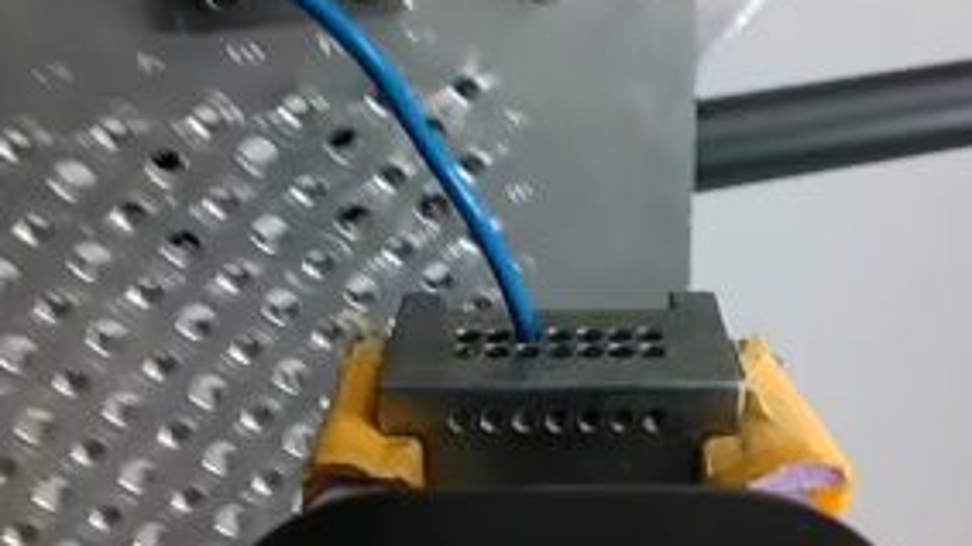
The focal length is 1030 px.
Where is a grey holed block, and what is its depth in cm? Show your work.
Location: (558, 393)
Opposite edges: (376, 389), (743, 389)
Apparent span = 743 - 376 = 367 px
Actual span ≈ 4.2 cm
Distance from the camera = focal length · actual span / apparent span = 1030 · 4.2 / 367 = 11.8 cm
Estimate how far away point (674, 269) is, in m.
0.290
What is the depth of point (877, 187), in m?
0.364
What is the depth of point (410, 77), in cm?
24.6
